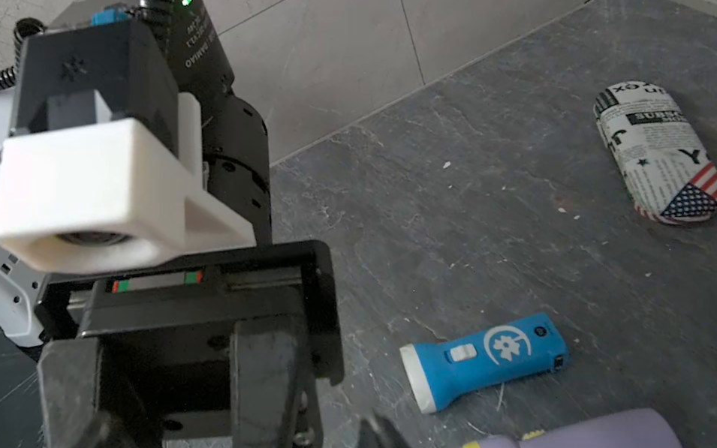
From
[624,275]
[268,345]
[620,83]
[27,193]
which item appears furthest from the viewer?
[620,83]

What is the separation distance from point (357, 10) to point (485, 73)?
0.187 meters

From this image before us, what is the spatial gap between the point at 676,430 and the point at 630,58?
387mm

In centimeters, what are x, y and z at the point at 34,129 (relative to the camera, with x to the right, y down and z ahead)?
(-6.4, -1.7, 8.8)

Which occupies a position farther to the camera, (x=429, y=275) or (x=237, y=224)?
(x=429, y=275)

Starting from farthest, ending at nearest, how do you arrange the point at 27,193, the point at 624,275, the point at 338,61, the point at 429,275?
the point at 338,61 > the point at 429,275 > the point at 624,275 > the point at 27,193

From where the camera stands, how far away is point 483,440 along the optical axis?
0.391 metres

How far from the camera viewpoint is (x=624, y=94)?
545 mm

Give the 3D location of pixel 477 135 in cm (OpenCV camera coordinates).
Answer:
(13.3, -10.0, 62.9)

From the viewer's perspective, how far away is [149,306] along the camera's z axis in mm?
153

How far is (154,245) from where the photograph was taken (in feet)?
0.336

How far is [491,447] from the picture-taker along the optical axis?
0.383 metres

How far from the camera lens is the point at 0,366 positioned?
0.604 meters

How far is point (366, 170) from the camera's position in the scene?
648 mm

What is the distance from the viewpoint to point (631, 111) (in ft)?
1.730

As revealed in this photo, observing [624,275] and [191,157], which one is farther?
[624,275]

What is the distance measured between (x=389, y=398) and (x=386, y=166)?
10.58 inches

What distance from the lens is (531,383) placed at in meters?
0.442

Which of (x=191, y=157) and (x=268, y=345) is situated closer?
(x=191, y=157)

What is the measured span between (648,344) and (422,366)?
0.162 meters

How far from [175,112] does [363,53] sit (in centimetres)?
66.1

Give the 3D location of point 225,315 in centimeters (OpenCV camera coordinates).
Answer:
(-4.0, 2.5, 15.0)

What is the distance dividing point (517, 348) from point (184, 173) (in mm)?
363
